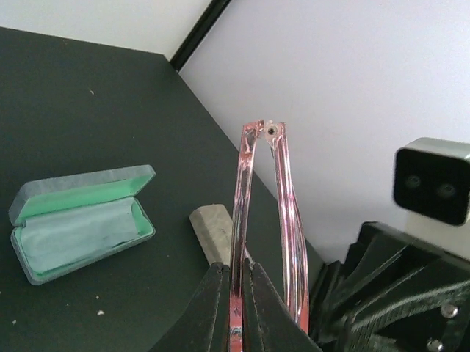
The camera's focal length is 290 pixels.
the light blue cloth located at (56, 240) how wide
I need it in cm. Round it.
Answer: Around 6 cm, I'd say.
In actual size, not how it looks in the picture, is the light blue cloth located at (56, 240) or the case located at (74, 220) bigger?
Answer: In real life, the case.
Distance from the case located at (74, 220) to the light blue cloth located at (56, 240)? I need it in cm. Round it.
Answer: It comes to 3 cm.
